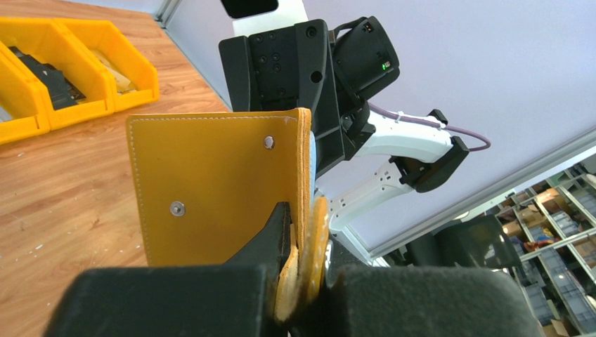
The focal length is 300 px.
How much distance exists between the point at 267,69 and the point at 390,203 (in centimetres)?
78.3

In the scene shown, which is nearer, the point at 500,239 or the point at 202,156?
the point at 202,156

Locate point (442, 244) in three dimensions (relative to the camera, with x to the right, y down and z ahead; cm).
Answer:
(121.5, 63.8, 263.8)

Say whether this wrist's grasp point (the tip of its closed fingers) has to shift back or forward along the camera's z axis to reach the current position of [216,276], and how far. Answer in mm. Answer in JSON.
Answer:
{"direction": "back", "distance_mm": 114}

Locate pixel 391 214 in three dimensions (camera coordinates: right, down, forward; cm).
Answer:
(27.0, 13.2, 93.5)

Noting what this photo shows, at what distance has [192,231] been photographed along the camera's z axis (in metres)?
0.15

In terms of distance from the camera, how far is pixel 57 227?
43.0 cm

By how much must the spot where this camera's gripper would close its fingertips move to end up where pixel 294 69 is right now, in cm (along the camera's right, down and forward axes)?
(-0.5, -9.0, 6.2)

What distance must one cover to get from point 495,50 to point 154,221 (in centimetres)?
81.8

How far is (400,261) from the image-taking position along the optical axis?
2.61 m

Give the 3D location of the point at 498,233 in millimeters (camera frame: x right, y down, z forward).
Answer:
(1595, 505, 2455)

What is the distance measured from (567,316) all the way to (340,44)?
4920 millimetres

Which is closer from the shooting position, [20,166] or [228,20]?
[20,166]

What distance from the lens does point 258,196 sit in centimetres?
14.3

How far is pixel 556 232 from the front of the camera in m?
4.52

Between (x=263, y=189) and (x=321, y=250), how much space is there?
0.199ft

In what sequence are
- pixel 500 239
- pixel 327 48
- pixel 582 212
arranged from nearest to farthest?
pixel 327 48
pixel 500 239
pixel 582 212

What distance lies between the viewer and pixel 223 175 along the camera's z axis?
0.14 m

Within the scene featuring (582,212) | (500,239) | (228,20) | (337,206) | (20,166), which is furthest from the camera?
(582,212)

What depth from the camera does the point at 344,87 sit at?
0.978 feet

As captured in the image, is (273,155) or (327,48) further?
(327,48)

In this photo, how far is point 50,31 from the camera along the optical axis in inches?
20.88

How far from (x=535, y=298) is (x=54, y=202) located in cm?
529.1

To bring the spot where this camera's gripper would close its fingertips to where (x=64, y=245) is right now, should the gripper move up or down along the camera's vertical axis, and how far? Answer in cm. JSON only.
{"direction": "down", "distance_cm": 8.6}

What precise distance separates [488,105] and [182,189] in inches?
31.84

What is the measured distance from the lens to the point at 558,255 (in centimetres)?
420.5

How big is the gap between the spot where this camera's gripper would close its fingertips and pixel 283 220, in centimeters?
3.0
